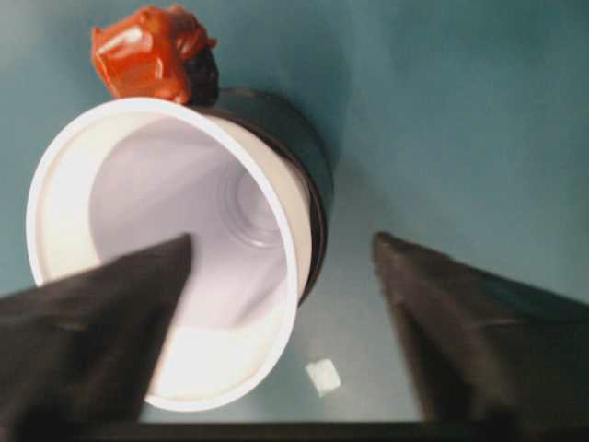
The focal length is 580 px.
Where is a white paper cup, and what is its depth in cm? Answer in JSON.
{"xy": [140, 172], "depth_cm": 17.6}
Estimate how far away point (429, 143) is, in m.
0.217
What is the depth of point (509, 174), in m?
0.218
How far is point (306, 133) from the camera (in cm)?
19.6
